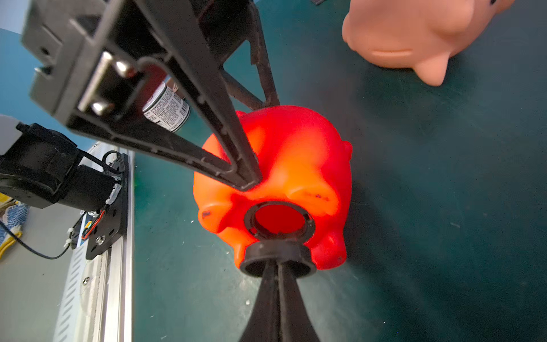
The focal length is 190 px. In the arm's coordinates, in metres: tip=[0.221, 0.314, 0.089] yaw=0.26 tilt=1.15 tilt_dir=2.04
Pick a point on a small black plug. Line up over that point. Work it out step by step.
Small black plug: pixel (278, 257)
Spot straight below the gripper: (312, 289)
Offset right in the image ≈ 0.007 m, ignoring height (the point only appears left of the landing spot because of the viewpoint)
Offset up in the image ≈ 0.003 m
Image right, in the arm's axes = (cos(yaw), sin(yaw)) = (cos(0.26), sin(0.26)) = (0.966, 0.257)
Image up, in the arm's axes = (-sin(yaw), cos(yaw)) = (-0.257, 0.966)
Move = offset right × image right + offset up × image up = 0.007 × (0.966, 0.257) + 0.003 × (-0.257, 0.966) = (0.006, 0.005) m
New position = tip + move = (0.221, 0.314) + (0.006, 0.005) = (0.227, 0.319) m
Distance to move = √(0.006² + 0.005²) = 0.008 m
Lined up to begin with (within 0.02 m)? 0.008 < 0.02, so yes
